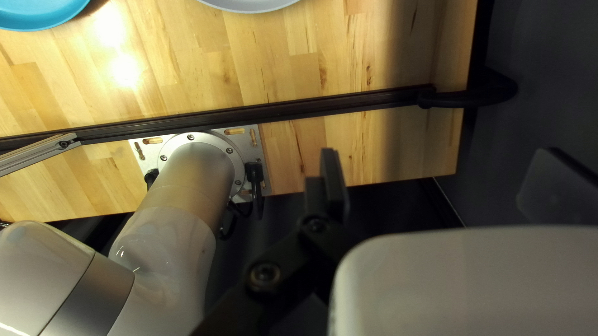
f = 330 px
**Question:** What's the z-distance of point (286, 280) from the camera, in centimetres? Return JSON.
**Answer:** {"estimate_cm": 9.2}

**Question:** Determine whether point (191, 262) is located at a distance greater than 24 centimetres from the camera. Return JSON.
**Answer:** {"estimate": true}

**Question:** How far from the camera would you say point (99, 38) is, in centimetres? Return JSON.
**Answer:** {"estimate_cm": 40.3}

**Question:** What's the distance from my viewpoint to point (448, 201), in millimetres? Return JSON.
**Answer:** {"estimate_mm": 674}

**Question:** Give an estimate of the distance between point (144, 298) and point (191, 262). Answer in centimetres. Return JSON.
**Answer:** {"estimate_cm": 5.8}

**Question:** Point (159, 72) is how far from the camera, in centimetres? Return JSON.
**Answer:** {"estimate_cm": 42.5}

